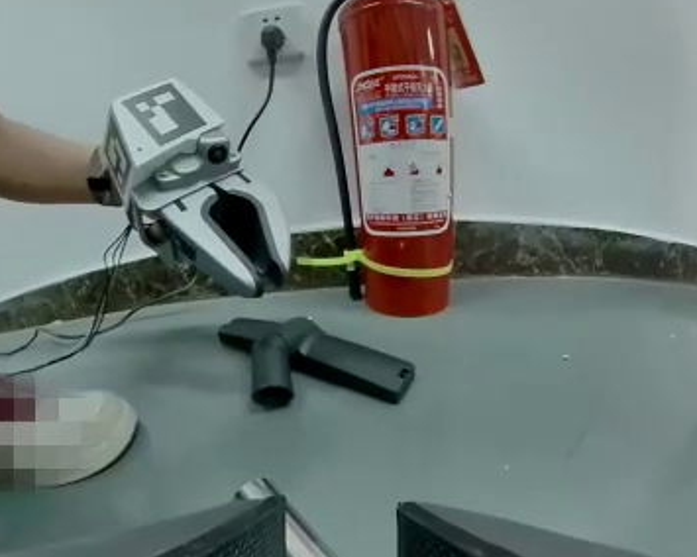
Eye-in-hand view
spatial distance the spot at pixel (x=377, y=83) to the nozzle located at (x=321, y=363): 32 cm.
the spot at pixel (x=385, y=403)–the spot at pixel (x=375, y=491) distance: 9 cm.
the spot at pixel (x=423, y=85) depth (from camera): 32 cm.
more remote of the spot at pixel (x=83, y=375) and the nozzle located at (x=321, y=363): The spot at pixel (x=83, y=375).
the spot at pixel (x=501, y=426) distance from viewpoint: 22 cm.
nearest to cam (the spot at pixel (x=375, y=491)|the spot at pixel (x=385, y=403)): The spot at pixel (x=375, y=491).
